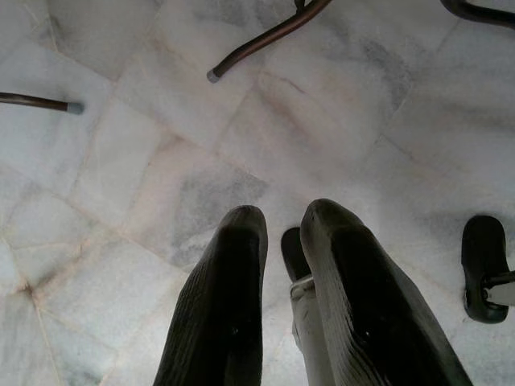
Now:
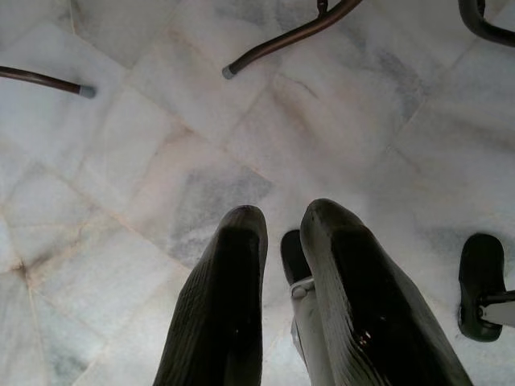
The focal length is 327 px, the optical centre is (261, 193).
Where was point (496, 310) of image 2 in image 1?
[500, 292]
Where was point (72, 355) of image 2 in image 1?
[85, 370]
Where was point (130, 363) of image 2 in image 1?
[143, 373]
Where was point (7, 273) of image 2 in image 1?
[14, 295]
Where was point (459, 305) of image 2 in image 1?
[464, 288]
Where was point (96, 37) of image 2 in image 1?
[79, 52]
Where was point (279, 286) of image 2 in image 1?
[282, 285]
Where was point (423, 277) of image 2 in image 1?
[425, 263]
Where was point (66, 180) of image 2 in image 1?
[63, 198]
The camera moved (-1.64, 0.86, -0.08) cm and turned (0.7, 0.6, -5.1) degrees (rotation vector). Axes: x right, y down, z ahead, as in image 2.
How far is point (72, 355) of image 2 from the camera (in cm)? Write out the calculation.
Match in image 1: (85, 370)
Lens distortion: small
Corrected for the turn = (85, 370) rotated by (-0.7, -0.6, 5.1) degrees = (64, 360)
Parallax in x = 64 - 72 = -8 px, too small to triangulate
Depth by eye ≈ 68.1 cm
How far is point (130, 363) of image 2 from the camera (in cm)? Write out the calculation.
Match in image 1: (143, 373)
Lens distortion: small
Corrected for the turn = (143, 373) rotated by (-0.7, -0.6, 5.1) degrees = (122, 367)
Parallax in x = 122 - 130 = -8 px, too small to triangulate
Depth by eye ≈ 66.5 cm
